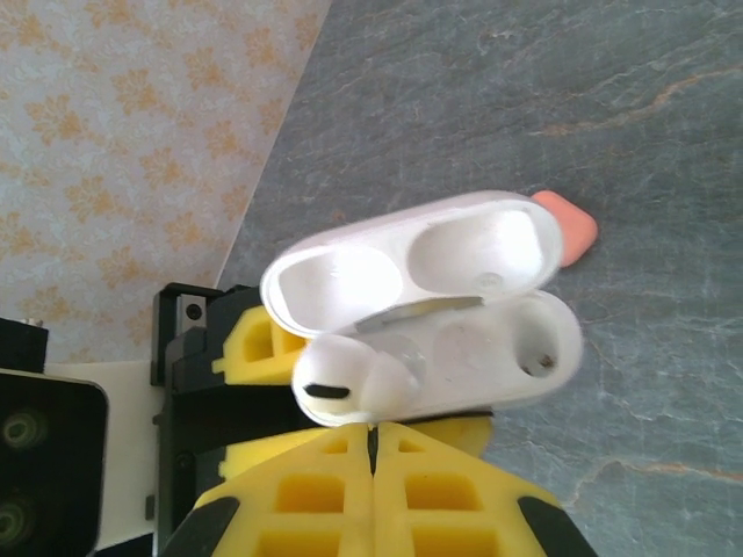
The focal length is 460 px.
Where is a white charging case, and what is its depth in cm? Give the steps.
Position in the image: (502, 351)
Opposite edges: (401, 211), (440, 414)
Apparent size = √((440 - 401)² + (414 - 211)²) = 207 px
Real size ≈ 4.5 cm
Distance from the camera = focal length · real size / apparent size = 460 · 4.5 / 207 = 10.0 cm
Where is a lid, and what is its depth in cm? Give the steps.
Position in the image: (485, 244)
Opposite edges: (261, 291), (560, 231)
Apparent size = √((560 - 261)² + (291 - 231)²) = 305 px
Real size ≈ 6.0 cm
Distance from the camera = focal length · real size / apparent size = 460 · 6.0 / 305 = 9.0 cm
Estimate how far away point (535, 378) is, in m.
0.098
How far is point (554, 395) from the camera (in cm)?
32.5
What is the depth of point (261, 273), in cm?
56.4
